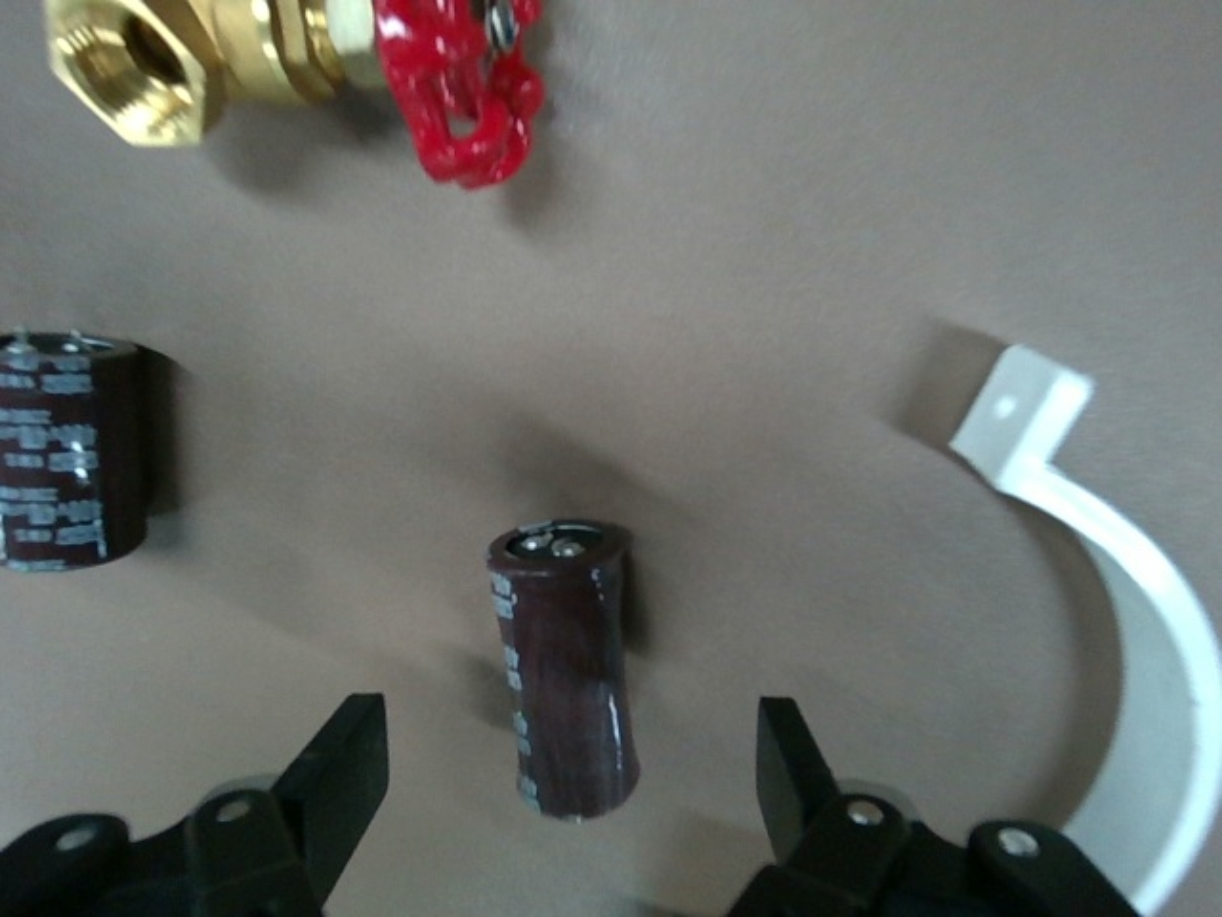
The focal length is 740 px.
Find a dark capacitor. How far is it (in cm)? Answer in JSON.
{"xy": [562, 671], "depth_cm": 15.6}
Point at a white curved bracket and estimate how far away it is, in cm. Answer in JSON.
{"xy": [1127, 574], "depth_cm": 14.9}
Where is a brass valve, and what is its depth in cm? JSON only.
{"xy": [285, 58], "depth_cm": 12.1}
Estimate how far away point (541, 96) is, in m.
0.14
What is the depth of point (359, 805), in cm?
14.0
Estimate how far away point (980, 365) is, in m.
0.16
